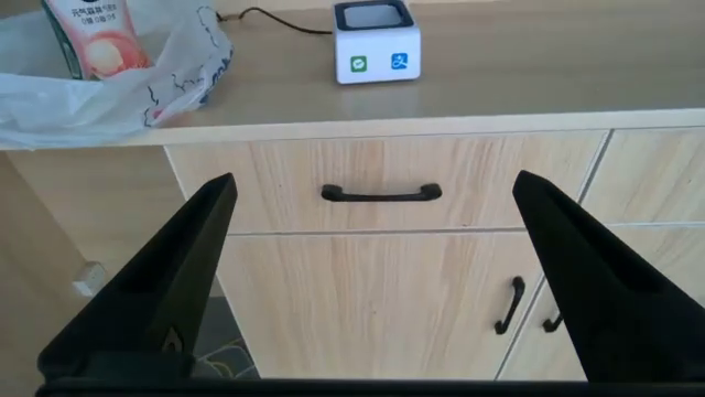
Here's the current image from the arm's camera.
The spot at pixel (687, 107) has a depth from the camera of 14.0 inches.
The photo places the spot at pixel (524, 135) at a depth of 14.3 inches.
The spot at pixel (142, 103) lies at roughly 12.1 inches from the camera.
The camera depth at the spot at pixel (685, 272) is 21.0 inches.
The distance between the lens and the spot at pixel (17, 51) is 14.4 inches.
From where the picture was taken, the spot at pixel (193, 98) is about 13.8 inches away.
